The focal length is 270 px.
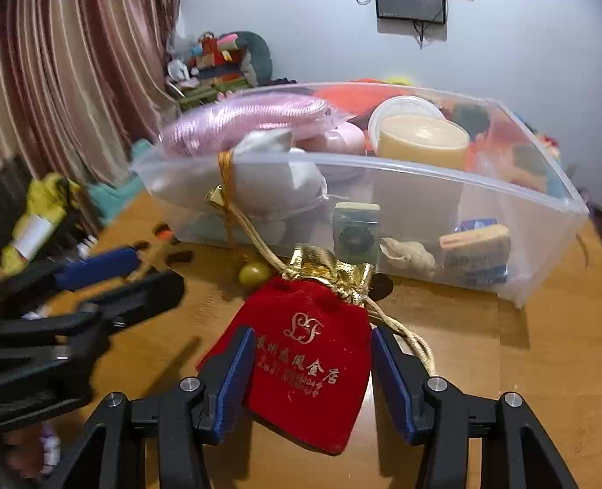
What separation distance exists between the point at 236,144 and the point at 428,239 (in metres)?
0.106

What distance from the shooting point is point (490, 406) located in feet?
0.189

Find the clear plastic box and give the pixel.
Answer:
(534, 194)

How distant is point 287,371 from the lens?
106mm

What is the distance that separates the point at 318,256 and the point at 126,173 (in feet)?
6.304

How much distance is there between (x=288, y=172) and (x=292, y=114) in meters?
0.068

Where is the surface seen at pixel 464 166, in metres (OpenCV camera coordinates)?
(0.089, -0.044, 0.125)

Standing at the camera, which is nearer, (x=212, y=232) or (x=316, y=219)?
(x=316, y=219)

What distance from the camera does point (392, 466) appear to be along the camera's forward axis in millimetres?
78

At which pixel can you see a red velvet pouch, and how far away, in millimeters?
(311, 356), 107 millimeters

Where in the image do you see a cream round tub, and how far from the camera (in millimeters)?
(423, 139), 120 millimeters

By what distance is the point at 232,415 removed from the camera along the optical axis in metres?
0.071

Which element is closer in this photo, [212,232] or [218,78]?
[212,232]

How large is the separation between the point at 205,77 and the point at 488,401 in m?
1.968

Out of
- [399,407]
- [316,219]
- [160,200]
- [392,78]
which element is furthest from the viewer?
[392,78]

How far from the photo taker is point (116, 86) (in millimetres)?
1241

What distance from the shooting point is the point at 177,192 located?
151 mm

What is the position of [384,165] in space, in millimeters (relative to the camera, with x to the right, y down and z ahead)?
(31, -30, 95)

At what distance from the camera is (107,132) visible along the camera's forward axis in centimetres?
131.5

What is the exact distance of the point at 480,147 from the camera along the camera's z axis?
0.648 feet
